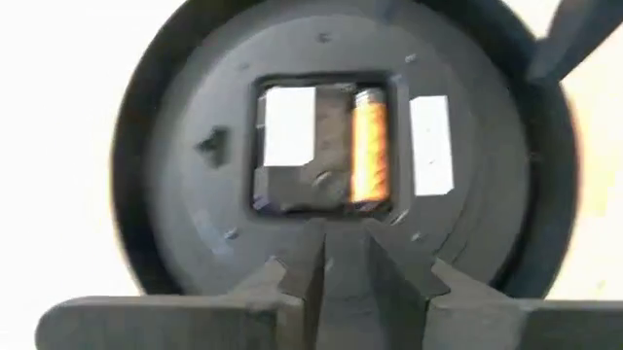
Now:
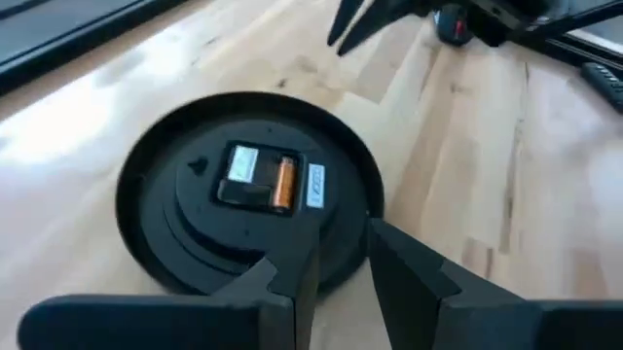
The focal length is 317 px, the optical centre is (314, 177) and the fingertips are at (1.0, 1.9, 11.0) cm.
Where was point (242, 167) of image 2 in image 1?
[289, 133]
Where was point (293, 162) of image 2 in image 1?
[379, 100]
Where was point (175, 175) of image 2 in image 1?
[180, 176]
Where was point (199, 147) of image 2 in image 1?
[205, 107]
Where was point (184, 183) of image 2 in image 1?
[197, 187]
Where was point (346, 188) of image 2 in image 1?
[490, 129]
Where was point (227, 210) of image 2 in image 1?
[277, 227]
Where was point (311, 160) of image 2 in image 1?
[416, 89]
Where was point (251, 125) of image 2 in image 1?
[285, 35]
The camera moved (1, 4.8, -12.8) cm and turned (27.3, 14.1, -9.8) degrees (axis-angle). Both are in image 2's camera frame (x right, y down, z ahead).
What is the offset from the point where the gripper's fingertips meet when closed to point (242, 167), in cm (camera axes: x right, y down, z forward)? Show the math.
Match in image 1: (289, 133)
Lens distortion: small
Corrected for the turn = (289, 133) rotated by (-27.3, -14.1, 9.8) degrees = (198, 279)
Parallax in y = 279 - 167 = 112 px
Pixels from centre = 279 - 177 = 102 px
Depth = (focal length * move down - pixels from centre * move ahead) / parallax = (317 * 4.8 - 102 * (-12.8)) / 112 = (1521.6 - (-1305.6)) / 112 = 2827.2 / 112 = 25.2 cm
Right of the camera = (x - centre x) * depth / focal length = (242 - 314) * 25.2 / 317 = -5.7 cm
Down from the camera = (y - centre y) * depth / focal length = (167 - 177) * 25.2 / 317 = -0.8 cm
Offset = (right, down, depth) - fingertips = (-5.7, -0.8, 25.2) - (1.0, 1.9, 11.0) = (-6.7, -2.7, 14.2) cm
Would the fingertips close on that exact spot? no
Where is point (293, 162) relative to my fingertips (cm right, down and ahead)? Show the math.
Match in image 1: (379, 100)
Lens distortion: small
Corrected for the turn = (379, 100) rotated by (-27.3, -14.1, 9.8) degrees = (298, 259)
Parallax in y = 259 - 162 = 97 px
Pixels from centre = 259 - 177 = 82 px
Depth = (focal length * move down - pixels from centre * move ahead) / parallax = (317 * 4.8 - 82 * (-12.8)) / 97 = (1521.6 - (-1049.6)) / 97 = 2571.2 / 97 = 26.5 cm
Right of the camera = (x - centre x) * depth / focal length = (293 - 314) * 26.5 / 317 = -1.8 cm
Down from the camera = (y - centre y) * depth / focal length = (162 - 177) * 26.5 / 317 = -1.3 cm
Offset = (right, down, depth) - fingertips = (-1.8, -1.3, 26.5) - (1.0, 1.9, 11.0) = (-2.8, -3.2, 15.5) cm
Would the fingertips close on that exact spot? no
